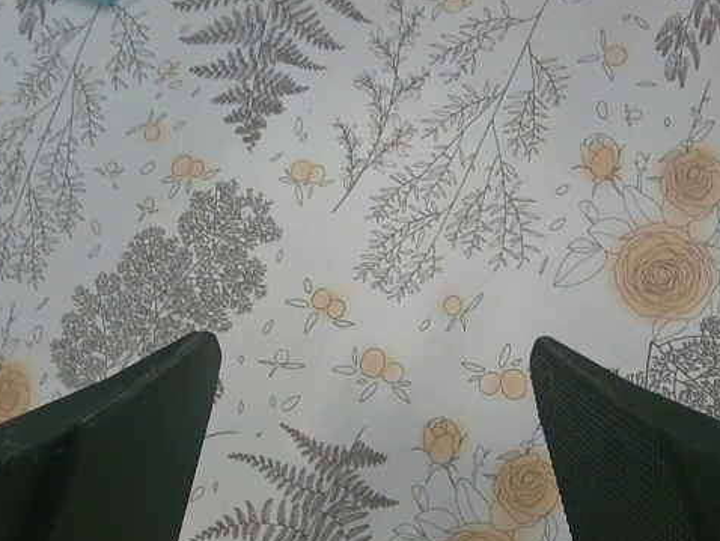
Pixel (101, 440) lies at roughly 9.0 cm from the camera.
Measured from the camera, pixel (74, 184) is 29.7 cm away.
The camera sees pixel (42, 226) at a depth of 29.8 cm.
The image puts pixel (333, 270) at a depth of 26.8 cm.
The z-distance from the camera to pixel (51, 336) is 28.9 cm.
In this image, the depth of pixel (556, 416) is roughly 12.7 cm.
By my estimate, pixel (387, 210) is 26.7 cm from the camera.
